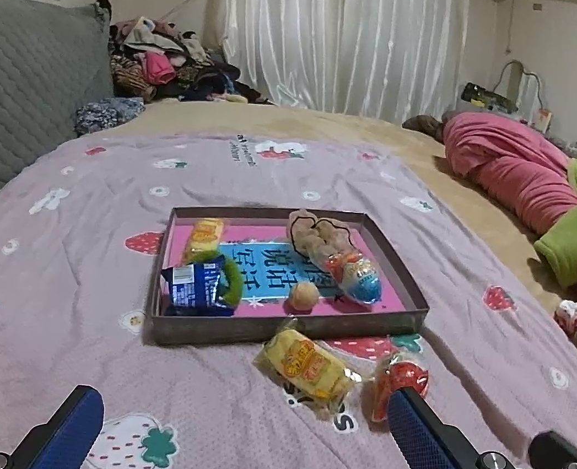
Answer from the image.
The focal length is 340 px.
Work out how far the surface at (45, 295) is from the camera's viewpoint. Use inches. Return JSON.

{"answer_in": 12.6}

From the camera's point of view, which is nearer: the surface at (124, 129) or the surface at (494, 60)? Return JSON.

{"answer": "surface at (124, 129)"}

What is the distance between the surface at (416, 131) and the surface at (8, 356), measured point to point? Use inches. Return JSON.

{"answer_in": 74.1}

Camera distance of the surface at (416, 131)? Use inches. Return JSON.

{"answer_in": 66.8}

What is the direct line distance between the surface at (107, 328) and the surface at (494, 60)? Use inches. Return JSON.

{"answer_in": 150.3}

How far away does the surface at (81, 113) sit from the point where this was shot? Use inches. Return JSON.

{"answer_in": 41.8}

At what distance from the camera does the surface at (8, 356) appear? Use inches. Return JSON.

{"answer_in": 9.2}

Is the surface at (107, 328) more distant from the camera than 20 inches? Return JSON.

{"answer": false}

